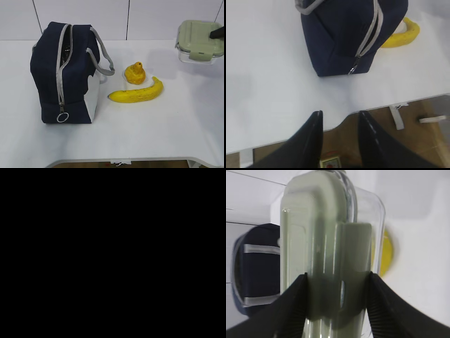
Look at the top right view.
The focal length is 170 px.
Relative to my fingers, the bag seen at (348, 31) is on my right.
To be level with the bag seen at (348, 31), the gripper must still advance 20.3 cm.
